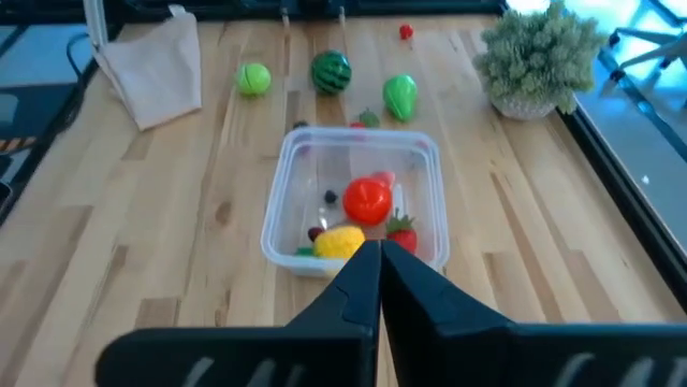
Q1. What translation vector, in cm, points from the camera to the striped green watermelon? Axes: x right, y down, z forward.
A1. (-2.5, -18.1, 49.9)

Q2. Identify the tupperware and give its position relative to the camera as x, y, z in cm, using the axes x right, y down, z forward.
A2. (-2.1, -4.8, 42.2)

